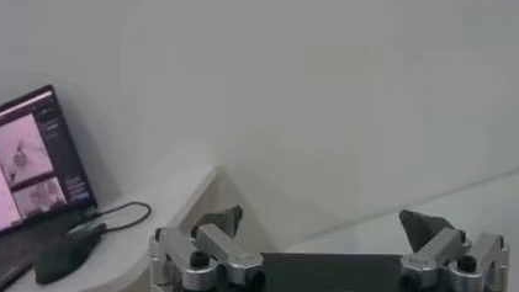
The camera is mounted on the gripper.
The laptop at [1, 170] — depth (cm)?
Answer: 77.9 cm
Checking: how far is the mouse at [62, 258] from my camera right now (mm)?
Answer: 521 mm
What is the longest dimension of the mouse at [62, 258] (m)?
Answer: 0.110 m
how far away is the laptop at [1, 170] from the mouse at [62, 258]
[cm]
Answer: 38.4 cm
